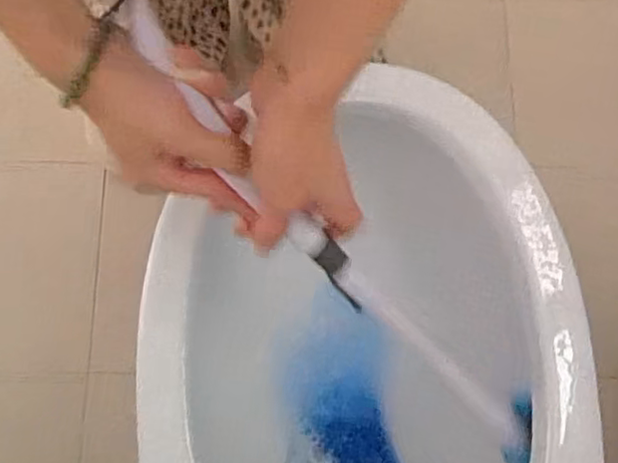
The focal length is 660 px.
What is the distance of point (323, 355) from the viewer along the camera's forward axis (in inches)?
27.00

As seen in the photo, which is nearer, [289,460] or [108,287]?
[289,460]

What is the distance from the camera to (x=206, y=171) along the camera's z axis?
1.356 ft

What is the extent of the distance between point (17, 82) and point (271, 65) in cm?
82.7

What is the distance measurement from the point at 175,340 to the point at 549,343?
0.29 meters

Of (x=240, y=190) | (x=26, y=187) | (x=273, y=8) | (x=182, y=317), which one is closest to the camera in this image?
(x=240, y=190)

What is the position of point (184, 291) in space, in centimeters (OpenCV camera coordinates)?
(-9.7, 4.7, 50.9)

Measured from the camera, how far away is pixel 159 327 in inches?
19.71

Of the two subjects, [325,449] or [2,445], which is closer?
[325,449]

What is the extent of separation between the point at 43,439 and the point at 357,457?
1.602 feet

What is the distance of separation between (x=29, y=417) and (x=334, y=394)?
1.636 ft

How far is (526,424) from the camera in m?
0.55

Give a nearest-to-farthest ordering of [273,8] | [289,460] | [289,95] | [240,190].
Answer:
1. [289,95]
2. [240,190]
3. [289,460]
4. [273,8]

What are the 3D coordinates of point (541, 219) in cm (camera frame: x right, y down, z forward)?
(18.4, -0.9, 52.7)

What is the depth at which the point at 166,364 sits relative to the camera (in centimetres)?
49.5

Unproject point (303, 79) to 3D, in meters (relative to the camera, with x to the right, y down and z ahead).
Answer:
(-0.003, -0.080, 0.345)

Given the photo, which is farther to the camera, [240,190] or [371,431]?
[371,431]

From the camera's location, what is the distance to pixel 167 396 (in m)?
0.49

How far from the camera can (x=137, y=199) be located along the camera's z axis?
972 mm

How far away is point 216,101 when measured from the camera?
40.4 centimetres

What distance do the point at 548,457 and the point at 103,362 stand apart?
0.63 meters

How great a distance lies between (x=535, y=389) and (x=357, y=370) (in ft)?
0.71

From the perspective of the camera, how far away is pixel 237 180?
0.41m
